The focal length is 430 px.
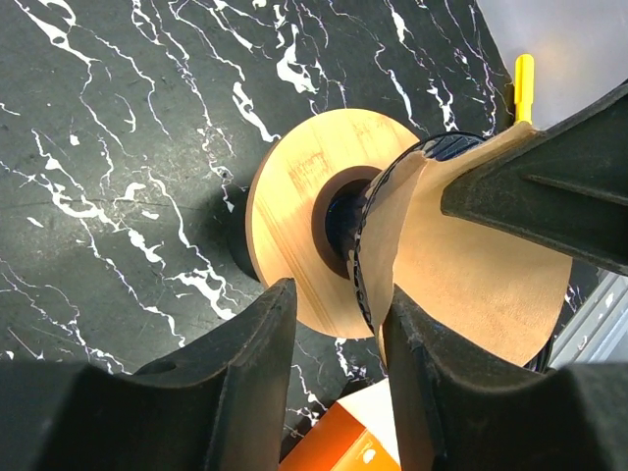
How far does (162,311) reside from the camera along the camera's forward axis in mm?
318

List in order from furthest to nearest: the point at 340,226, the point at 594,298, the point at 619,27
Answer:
the point at 594,298, the point at 619,27, the point at 340,226

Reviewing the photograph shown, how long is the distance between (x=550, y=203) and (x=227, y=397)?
0.141m

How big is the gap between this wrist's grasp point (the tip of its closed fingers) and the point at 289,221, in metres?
0.064

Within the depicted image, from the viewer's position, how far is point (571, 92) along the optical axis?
44.6 centimetres

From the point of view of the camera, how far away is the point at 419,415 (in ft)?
0.254

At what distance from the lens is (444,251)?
0.185m

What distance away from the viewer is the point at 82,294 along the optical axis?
29.8 centimetres

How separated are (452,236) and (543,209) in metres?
0.040

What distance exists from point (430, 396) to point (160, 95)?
30.9 centimetres

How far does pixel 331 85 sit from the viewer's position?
1.225 feet

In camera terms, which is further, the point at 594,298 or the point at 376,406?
the point at 594,298

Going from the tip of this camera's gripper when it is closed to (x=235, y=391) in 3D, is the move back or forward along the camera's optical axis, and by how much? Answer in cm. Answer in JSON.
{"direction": "back", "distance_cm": 8.1}

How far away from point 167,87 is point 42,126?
3.34 inches

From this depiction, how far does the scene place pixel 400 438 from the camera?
10.2cm

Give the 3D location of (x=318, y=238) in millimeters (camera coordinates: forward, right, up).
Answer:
(211, 3, -2)

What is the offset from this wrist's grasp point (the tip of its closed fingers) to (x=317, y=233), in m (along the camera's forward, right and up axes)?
(0.061, -0.006, 0.020)

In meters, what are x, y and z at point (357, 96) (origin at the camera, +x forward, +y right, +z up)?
(0.385, 0.040, 0.126)

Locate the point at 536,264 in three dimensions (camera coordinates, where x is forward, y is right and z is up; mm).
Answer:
(179, 98, -13)

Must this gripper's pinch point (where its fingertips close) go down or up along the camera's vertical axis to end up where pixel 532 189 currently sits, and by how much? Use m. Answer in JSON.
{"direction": "up", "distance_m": 0.037}

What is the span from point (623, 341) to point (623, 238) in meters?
0.550

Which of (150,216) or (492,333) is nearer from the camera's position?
(492,333)

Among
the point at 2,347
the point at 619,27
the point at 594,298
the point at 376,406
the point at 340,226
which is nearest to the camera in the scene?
the point at 340,226

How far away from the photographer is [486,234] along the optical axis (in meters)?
0.183

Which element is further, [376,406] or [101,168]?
[376,406]

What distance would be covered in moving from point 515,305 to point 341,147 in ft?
0.367

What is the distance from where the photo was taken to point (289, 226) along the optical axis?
0.205 m
